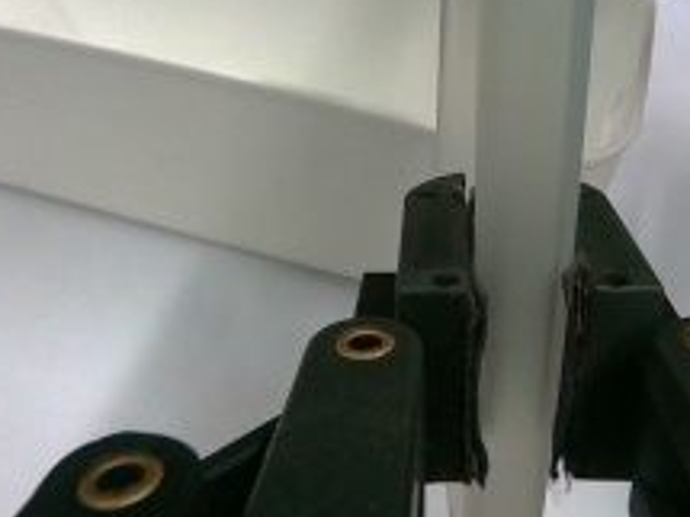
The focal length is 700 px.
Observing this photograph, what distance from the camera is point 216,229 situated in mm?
268

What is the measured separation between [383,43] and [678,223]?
14.5 centimetres

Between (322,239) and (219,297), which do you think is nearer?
(322,239)

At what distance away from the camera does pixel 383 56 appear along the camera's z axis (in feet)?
0.933

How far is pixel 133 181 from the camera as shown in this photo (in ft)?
0.855

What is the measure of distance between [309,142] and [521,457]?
5.58 inches

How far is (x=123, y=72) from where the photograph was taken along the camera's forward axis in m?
0.212

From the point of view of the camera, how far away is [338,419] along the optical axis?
0.063 meters

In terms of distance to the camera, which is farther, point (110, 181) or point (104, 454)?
point (110, 181)

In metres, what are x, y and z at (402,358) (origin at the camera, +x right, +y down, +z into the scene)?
(0.006, 0.010, 0.070)

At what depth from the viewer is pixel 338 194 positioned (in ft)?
0.730

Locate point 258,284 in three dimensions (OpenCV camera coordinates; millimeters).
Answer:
(-32, 9, 271)

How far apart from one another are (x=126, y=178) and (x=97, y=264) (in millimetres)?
40

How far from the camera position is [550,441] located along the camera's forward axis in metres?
0.079

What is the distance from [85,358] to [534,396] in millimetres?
212

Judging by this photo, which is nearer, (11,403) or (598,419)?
(598,419)

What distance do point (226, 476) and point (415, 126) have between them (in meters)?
0.132

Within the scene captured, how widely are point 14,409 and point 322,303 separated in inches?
4.18

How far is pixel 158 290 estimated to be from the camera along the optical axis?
27.2cm

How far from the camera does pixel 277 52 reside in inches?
11.89

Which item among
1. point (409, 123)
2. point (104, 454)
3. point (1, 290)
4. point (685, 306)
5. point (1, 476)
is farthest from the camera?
point (1, 290)

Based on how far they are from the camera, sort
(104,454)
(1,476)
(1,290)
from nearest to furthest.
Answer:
1. (104,454)
2. (1,476)
3. (1,290)

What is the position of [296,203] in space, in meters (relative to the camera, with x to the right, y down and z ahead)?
(-0.015, -0.018, 0.236)
